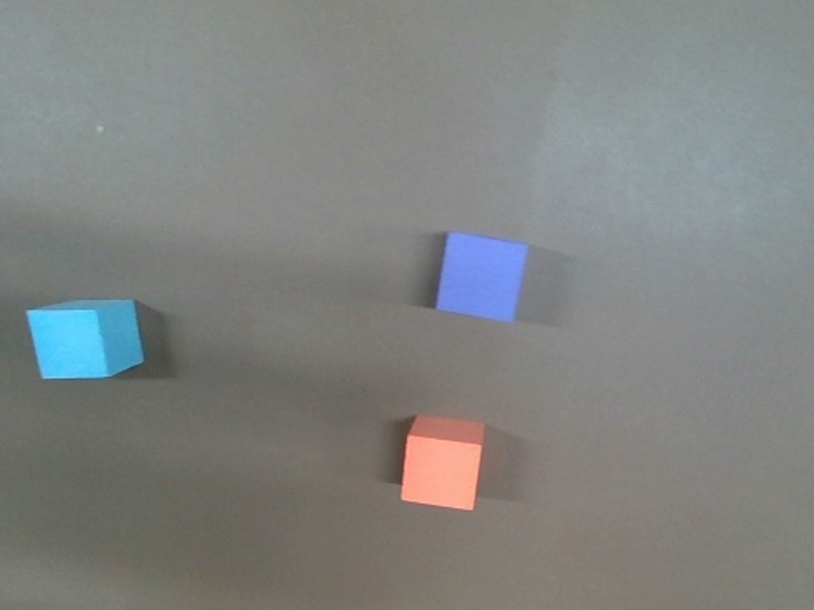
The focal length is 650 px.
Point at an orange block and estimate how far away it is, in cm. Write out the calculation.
Pixel: (442, 447)
Edges: (435, 505), (448, 418)
Span in the image = √((448 - 435)² + (505 - 418)²) = 88 px
Actual span ≈ 7.8 cm
Distance from the camera = focal length · actual span / span in the image = 650 · 7.8 / 88 = 57.6 cm
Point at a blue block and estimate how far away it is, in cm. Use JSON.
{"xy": [87, 337], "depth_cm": 53.8}
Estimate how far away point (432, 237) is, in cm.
55.0
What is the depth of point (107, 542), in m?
0.664
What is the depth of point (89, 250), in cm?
57.9
